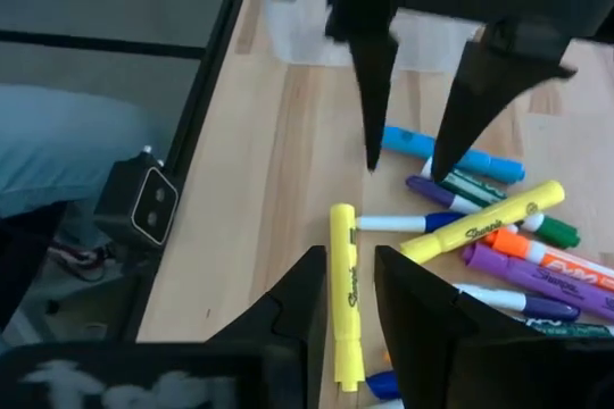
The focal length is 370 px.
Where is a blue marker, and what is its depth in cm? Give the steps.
Location: (376, 223)
Edge pixels: (357, 226), (451, 221)
Span in the image = √((451 − 357)² + (226 − 221)²) = 94 px
True span ≈ 6.8 cm
Distance = focal length × true span ÷ span in the image = 370 × 6.8 ÷ 94 = 26.8 cm
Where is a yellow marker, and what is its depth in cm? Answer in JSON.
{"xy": [533, 200], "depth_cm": 25.1}
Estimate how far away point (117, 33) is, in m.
1.566
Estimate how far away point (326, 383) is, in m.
0.228
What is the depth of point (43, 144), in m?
0.471
